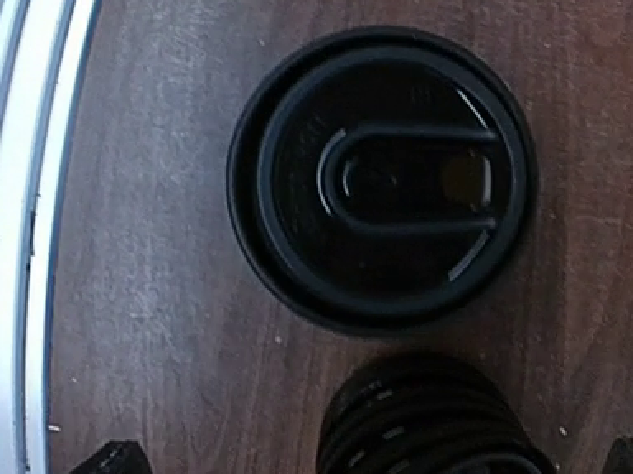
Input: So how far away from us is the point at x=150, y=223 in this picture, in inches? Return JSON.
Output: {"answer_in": 10.4}
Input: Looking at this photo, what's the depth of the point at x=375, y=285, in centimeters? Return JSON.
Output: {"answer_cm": 14.3}
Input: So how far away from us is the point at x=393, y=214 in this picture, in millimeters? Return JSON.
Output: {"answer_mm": 142}
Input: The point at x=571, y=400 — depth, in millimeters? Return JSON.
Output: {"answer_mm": 268}
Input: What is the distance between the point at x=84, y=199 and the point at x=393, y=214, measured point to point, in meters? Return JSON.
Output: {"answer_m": 0.182}
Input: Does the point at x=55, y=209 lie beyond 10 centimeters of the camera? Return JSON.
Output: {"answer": true}
